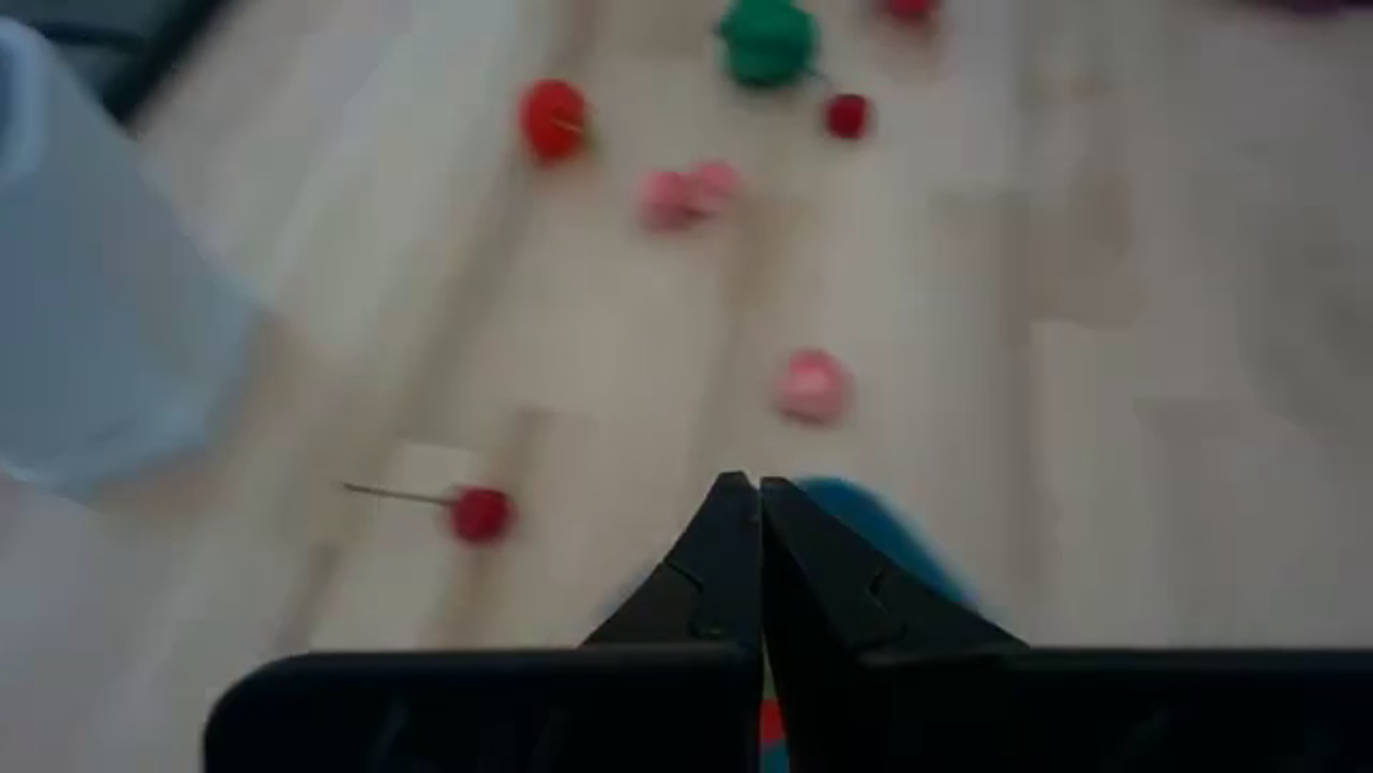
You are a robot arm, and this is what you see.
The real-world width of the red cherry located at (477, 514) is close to 3 cm.
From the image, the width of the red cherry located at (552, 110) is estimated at 3 cm.
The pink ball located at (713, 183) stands 2 cm high.
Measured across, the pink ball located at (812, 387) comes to 3 cm.
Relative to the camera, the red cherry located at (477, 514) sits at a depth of 28 cm.
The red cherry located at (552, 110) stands 3 cm high.
